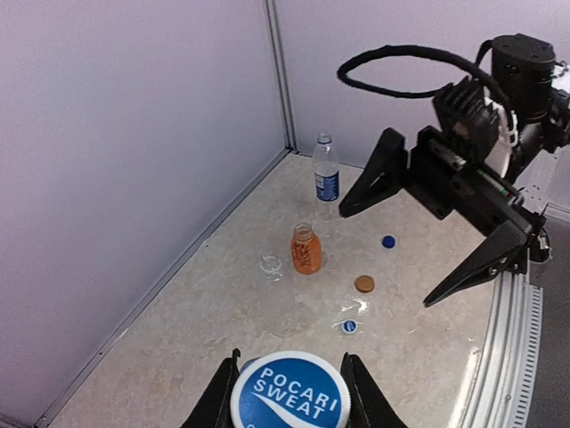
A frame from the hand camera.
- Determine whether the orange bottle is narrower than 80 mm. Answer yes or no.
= yes
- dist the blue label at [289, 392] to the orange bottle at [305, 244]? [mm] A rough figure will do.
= 560
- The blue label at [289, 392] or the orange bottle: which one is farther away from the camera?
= orange bottle
